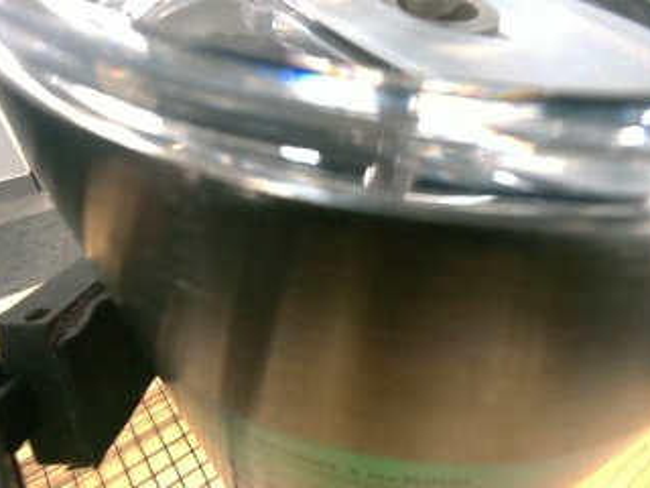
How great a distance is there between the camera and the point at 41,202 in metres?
1.56

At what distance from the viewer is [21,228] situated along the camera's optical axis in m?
1.47

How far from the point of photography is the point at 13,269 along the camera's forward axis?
4.329 ft

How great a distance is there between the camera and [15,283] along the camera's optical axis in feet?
4.19

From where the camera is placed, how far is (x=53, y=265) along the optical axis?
1.33m

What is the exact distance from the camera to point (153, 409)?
0.32 meters

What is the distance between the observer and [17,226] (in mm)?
1472

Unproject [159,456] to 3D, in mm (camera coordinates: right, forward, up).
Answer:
(-108, 298, -140)

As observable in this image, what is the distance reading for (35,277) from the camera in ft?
4.24

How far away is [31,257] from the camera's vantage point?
135.8 cm

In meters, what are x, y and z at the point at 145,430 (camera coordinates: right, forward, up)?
(-0.123, 0.312, -0.128)
